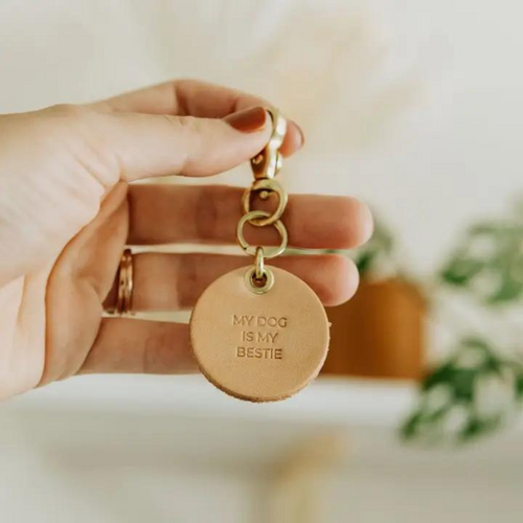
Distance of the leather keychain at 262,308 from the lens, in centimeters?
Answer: The depth is 28.2 cm.
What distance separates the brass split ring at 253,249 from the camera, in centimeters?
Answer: 29.6 cm.
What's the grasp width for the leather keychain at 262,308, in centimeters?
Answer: It measures about 3.5 cm.
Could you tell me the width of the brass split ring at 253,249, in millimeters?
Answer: My estimate is 13 mm.
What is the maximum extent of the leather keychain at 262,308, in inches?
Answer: Probably 3.1 in.
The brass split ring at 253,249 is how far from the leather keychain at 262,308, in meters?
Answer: I get 0.021 m.
